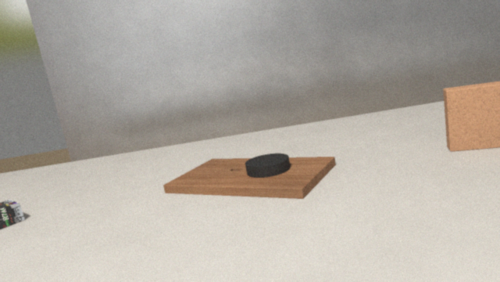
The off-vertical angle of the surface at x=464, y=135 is 0°.
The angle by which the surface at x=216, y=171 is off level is 0°.
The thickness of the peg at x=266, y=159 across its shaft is 4.1 centimeters.
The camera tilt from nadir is 78°.
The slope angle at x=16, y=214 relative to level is 90°.
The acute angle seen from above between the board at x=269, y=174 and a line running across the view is 30°.
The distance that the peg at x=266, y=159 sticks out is 1.0 centimeters.
